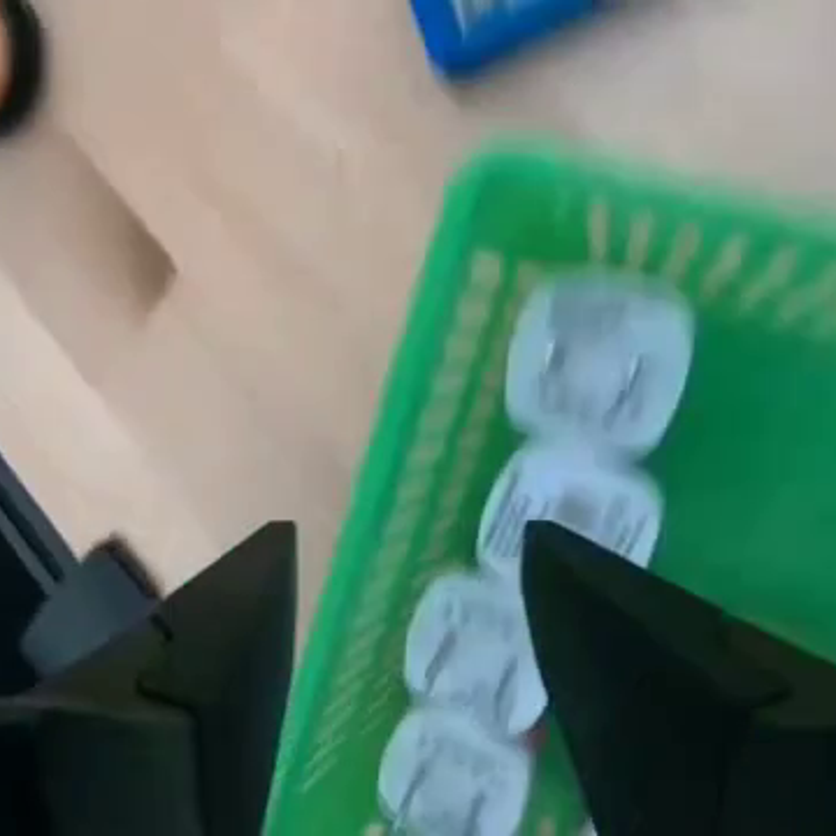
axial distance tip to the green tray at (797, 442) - 4 centimeters
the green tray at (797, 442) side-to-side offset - 8 centimeters right
